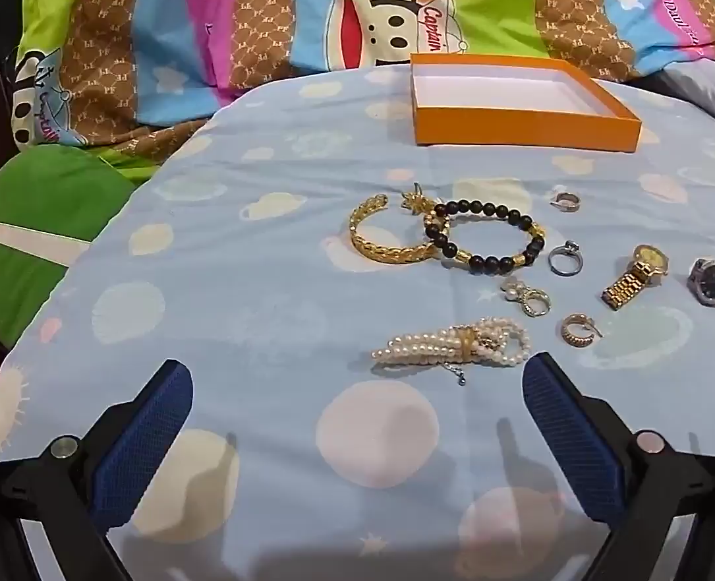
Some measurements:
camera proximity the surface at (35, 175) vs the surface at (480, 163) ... the surface at (480, 163)
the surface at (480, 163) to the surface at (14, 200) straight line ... 53.2 cm
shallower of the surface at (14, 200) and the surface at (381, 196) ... the surface at (381, 196)
